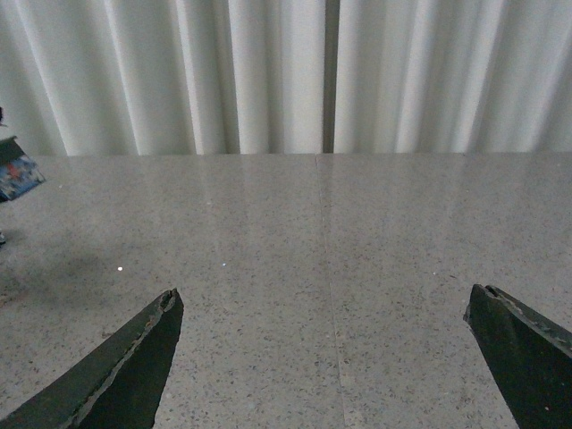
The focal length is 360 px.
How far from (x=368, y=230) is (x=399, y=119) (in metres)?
0.311

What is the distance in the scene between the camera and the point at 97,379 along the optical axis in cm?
6.5

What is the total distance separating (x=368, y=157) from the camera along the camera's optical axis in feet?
2.105

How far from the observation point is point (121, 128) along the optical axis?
0.681 meters

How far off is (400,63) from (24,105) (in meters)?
0.686

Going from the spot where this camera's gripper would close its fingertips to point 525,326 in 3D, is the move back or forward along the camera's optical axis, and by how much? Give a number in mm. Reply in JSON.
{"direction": "back", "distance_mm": 21}

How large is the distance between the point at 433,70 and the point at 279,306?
51.0 centimetres

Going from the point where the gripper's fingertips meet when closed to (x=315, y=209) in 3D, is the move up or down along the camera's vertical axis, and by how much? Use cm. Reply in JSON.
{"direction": "up", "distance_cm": 3.5}

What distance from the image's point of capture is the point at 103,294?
1.112ft

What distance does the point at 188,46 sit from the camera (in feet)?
1.881

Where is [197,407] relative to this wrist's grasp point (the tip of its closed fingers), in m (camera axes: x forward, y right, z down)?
(0.140, -0.068, 0.106)

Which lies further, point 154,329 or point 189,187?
point 189,187

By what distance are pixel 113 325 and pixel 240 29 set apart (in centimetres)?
48.3

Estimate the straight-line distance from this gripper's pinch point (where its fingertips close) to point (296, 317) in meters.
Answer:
0.220

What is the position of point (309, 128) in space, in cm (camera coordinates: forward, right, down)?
(65.0, 4.3, -16.5)

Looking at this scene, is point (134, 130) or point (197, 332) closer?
point (197, 332)

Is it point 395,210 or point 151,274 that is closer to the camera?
point 151,274

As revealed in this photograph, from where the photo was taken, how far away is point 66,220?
1.516 ft

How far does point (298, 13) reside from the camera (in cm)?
55.4

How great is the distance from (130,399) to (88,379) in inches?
0.48

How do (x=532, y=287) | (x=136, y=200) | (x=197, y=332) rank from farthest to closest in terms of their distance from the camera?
(x=136, y=200) > (x=532, y=287) > (x=197, y=332)

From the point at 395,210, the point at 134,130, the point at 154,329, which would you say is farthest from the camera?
the point at 134,130

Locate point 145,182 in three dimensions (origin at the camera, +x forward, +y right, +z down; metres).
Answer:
(0.560, -0.223, -0.057)

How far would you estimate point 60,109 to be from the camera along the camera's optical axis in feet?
2.046

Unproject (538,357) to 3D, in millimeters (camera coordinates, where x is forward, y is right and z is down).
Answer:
(76, 54, 30)

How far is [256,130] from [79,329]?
45.9 centimetres

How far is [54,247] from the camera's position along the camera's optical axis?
16.13 inches
